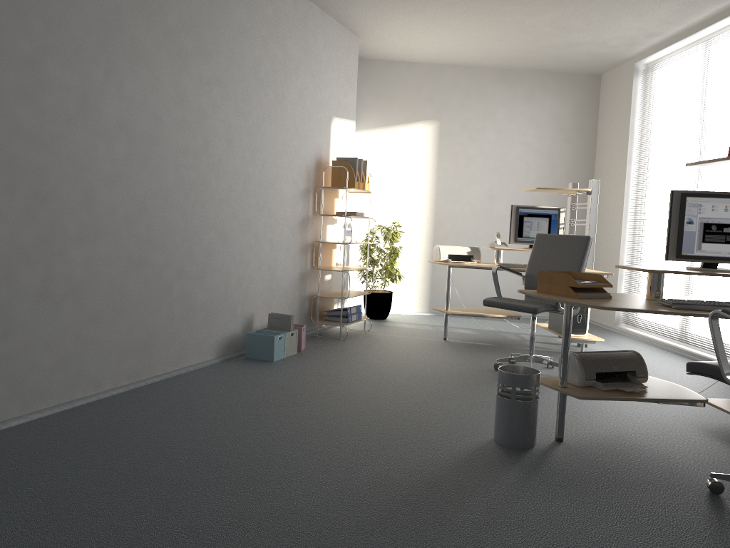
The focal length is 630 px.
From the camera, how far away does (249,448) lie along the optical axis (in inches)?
115

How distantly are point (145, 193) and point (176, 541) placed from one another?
7.72 ft

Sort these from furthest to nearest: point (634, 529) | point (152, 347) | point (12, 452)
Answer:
1. point (152, 347)
2. point (12, 452)
3. point (634, 529)

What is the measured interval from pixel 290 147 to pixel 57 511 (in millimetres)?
3767

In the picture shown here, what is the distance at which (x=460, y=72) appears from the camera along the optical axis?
7507 mm

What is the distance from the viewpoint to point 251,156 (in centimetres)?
488

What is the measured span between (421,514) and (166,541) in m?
0.90

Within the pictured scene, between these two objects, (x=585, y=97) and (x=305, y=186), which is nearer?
(x=305, y=186)

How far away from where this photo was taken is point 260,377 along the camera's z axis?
4.23 m

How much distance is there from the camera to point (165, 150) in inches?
156

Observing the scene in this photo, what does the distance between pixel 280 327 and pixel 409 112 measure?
3617mm

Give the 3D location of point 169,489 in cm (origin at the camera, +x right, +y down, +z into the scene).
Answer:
(-75, 83, 244)

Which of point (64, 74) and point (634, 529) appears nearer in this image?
point (634, 529)

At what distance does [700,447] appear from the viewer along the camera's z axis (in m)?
3.21

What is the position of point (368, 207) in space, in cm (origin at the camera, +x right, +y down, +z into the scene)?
(4, -79, 754)

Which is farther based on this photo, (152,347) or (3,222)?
(152,347)

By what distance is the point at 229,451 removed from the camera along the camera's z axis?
2.86 m

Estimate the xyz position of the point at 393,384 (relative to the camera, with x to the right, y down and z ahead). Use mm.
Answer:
(192, 737, 4202)

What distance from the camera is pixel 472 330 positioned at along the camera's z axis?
6.63 m

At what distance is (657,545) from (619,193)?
18.2ft

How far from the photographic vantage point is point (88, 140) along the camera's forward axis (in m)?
3.40

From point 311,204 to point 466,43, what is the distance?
2483 millimetres

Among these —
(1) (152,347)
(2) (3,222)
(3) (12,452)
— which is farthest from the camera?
(1) (152,347)
